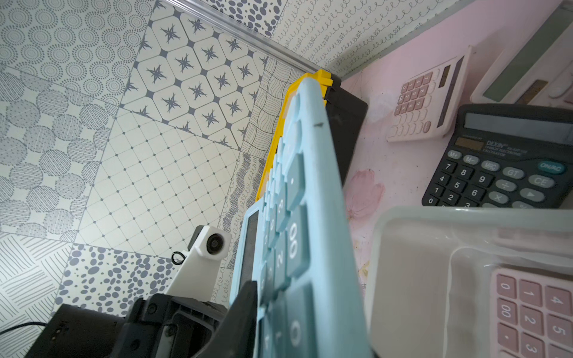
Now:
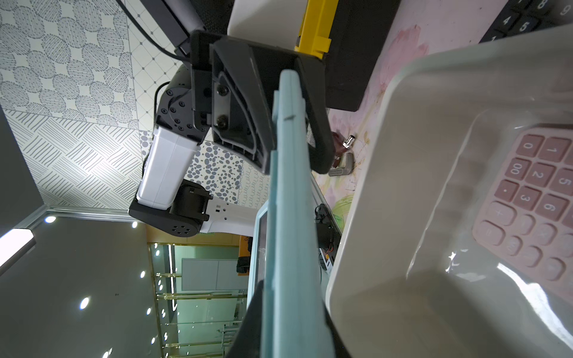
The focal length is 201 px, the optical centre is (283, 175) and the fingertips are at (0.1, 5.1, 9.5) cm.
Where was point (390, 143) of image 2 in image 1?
[388, 282]
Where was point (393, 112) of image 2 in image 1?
[385, 251]
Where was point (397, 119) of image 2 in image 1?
[389, 258]
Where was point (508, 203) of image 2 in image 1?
[516, 353]
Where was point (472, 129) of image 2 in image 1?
[451, 266]
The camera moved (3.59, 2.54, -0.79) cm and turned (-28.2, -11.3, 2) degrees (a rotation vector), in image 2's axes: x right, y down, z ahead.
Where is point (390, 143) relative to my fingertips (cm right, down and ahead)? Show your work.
Same point in image 1: (388, 282)
Lens distortion: small
With the camera's turn undone = (388, 282) rotated by (28.2, 11.3, -2) degrees = (430, 176)
Parallax in x = 430 − 390 = 40 px
Pixels from centre = 430 − 283 = 147 px
Depth = (focal length × move right − pixels from centre × move ahead) ÷ parallax = (201 × 3.59 − 147 × (-0.79)) ÷ 40 = (721.59 − (-116.13)) ÷ 40 = 837.72 ÷ 40 = 20.9 cm
Right of the camera ≈ 11.2 cm
Down from the camera ≈ -3.1 cm
Offset = (right, down, depth) − fingertips = (11.2, -3.1, 20.9) − (0.1, 5.1, 9.5) = (11.1, -8.2, 11.4) cm
Between the fingers? no
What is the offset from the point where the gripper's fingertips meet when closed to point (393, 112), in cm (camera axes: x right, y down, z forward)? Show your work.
Same point in image 1: (385, 251)
Lens distortion: small
With the camera's turn undone = (385, 251) rotated by (28.2, 11.3, -2) degrees = (434, 147)
Parallax in x = 434 − 393 = 41 px
Pixels from centre = 434 − 283 = 151 px
Depth = (focal length × move right − pixels from centre × move ahead) ÷ parallax = (201 × 3.59 − 151 × (-0.79)) ÷ 41 = (721.59 − (-119.29)) ÷ 41 = 840.88 ÷ 41 = 20.5 cm
Right of the camera ≈ 11.2 cm
Down from the camera ≈ -5.9 cm
Offset = (right, down, depth) − fingertips = (11.2, -5.9, 20.5) − (0.1, 5.1, 9.5) = (11.1, -11.0, 11.0) cm
Between the fingers? no
